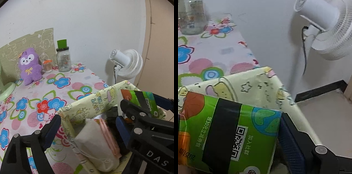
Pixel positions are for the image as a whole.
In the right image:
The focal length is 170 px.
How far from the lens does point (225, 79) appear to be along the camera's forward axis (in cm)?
18.5

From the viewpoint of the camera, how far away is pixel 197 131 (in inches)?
4.01

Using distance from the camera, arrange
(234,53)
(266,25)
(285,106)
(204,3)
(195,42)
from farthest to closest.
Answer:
(266,25)
(204,3)
(195,42)
(234,53)
(285,106)

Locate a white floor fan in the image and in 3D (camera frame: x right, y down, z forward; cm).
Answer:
(332,24), at (25.8, -21.7, 56.1)

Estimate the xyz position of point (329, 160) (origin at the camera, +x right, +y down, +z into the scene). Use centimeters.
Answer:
(3.3, 3.6, 7.3)

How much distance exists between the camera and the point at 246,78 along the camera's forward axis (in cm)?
19.5

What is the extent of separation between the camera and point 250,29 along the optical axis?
679 millimetres

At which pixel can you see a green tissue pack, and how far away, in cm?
(230, 140), 10.2 cm

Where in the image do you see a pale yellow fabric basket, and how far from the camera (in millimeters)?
(230, 85), 190 millimeters

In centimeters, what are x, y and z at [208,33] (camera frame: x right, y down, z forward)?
(-16.4, -15.8, 46.1)

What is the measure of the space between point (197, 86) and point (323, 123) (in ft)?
3.671

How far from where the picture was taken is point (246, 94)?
0.686 ft

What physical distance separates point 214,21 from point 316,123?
947mm

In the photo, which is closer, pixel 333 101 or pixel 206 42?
pixel 206 42

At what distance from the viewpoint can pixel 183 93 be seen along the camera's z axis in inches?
6.68

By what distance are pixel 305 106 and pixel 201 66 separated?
101.3 centimetres

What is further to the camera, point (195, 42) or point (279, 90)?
point (195, 42)

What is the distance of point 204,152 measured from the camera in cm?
9.5

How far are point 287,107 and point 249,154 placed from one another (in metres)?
0.081

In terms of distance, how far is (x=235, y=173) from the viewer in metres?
0.091
